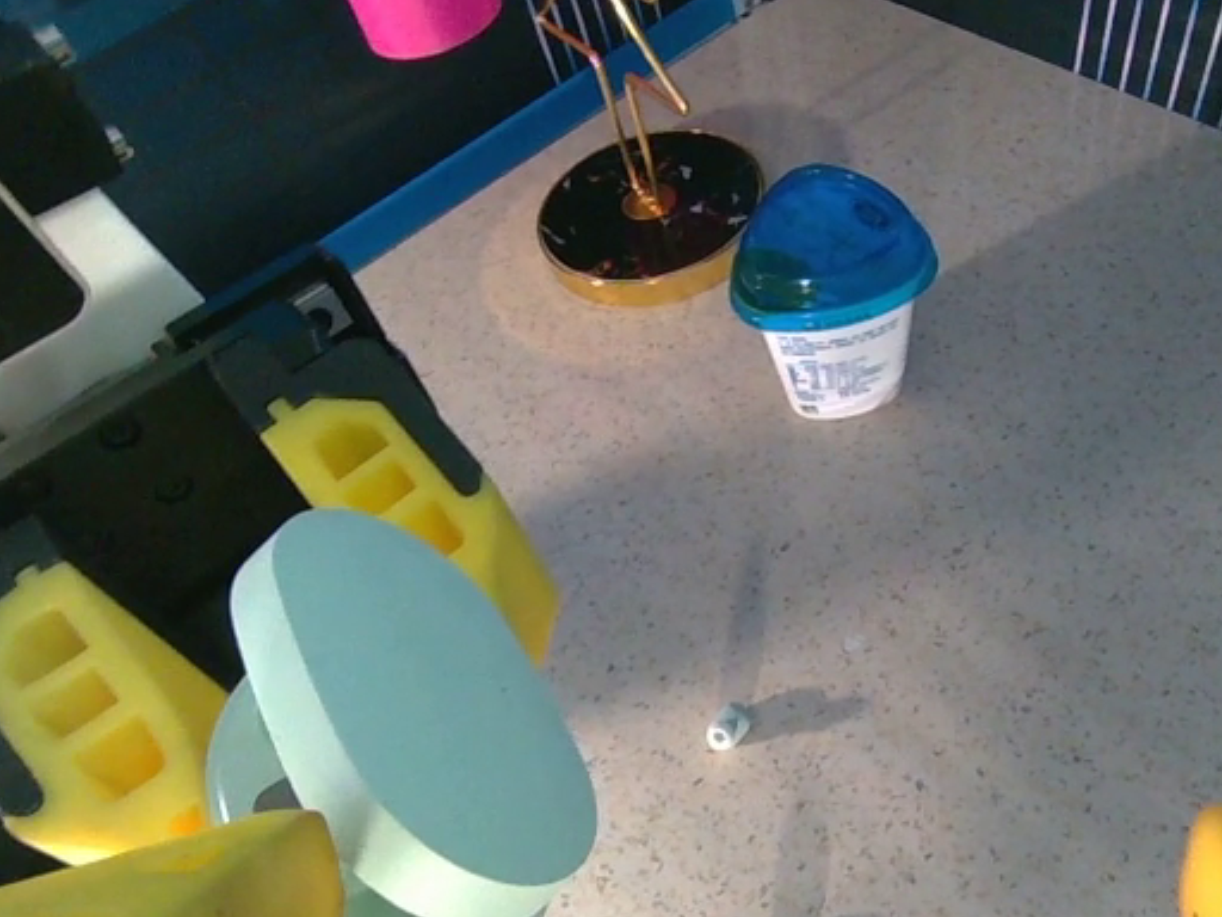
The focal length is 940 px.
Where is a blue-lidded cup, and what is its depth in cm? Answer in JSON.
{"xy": [831, 273], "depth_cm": 43.7}
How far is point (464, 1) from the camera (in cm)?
52.6
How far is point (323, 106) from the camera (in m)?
0.661
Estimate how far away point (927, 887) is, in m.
0.377
